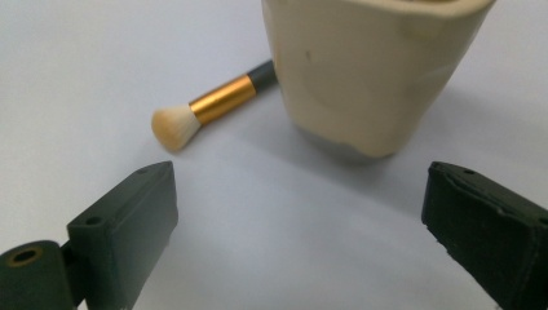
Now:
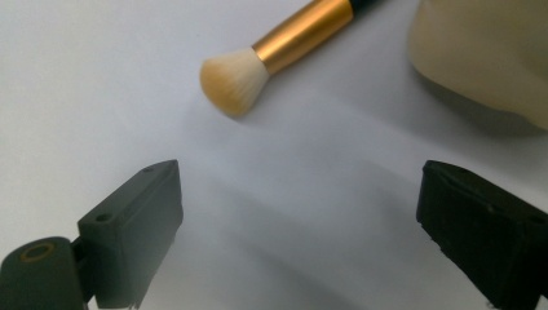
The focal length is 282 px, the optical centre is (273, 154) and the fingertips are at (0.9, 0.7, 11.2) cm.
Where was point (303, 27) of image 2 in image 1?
[222, 93]
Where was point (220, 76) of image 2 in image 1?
[163, 118]
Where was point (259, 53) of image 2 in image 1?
[192, 107]
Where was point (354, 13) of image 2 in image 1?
[256, 90]
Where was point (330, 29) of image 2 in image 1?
[240, 97]
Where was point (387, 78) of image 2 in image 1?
[278, 130]
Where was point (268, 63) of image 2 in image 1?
[197, 114]
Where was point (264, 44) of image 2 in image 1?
[196, 102]
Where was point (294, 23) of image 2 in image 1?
[217, 92]
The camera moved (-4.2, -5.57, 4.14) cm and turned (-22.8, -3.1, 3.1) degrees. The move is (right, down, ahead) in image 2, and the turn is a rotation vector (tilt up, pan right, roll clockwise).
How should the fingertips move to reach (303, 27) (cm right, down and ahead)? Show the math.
Same point in image 1: (222, 93)
Lens distortion: small
Without the rotation = (222, 93) rotated by (22.8, 3.1, -3.1) degrees = (222, -39)
Shift in x = 222 - 303 = -81 px
Pixels from centre = 222 - 273 = -51 px
Depth = (focal length * move right - pixels from centre * move ahead) / shift = (282 * (-4.2) - (-51) * 4.14) / (-81) = (-1184.4 - (-211.14)) / (-81) = -973.26 / (-81) = 12.0 cm
Right of the camera = (x - centre x) * depth / focal length = (303 - 273) * 12.0 / 282 = 1.3 cm
Down from the camera = (y - centre y) * depth / focal length = (27 - 154) * 12.0 / 282 = -5.4 cm
Offset = (right, down, depth) - fingertips = (1.3, -5.4, 12.0) - (0.9, 0.7, 11.2) = (0.4, -6.1, 0.8) cm
Would closing now pinch that exact spot? no
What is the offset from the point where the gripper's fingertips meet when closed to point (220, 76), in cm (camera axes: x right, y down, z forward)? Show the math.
Same point in image 1: (163, 118)
Lens distortion: small
Without the rotation = (163, 118) rotated by (22.8, 3.1, -3.1) degrees = (161, 0)
Shift in y = 0 - 76 = -76 px
Pixels from centre = 0 - 154 = -154 px
Depth = (focal length * move down - pixels from centre * move ahead) / shift = (282 * (-5.57) - (-154) * 4.14) / (-76) = (-1570.74 - (-637.56)) / (-76) = -933.18 / (-76) = 12.3 cm
Right of the camera = (x - centre x) * depth / focal length = (220 - 273) * 12.3 / 282 = -2.3 cm
Down from the camera = (y - centre y) * depth / focal length = (76 - 154) * 12.3 / 282 = -3.4 cm
Offset = (right, down, depth) - fingertips = (-2.3, -3.4, 12.3) - (0.9, 0.7, 11.2) = (-3.2, -4.1, 1.1) cm
Would closing now pinch that exact spot? no
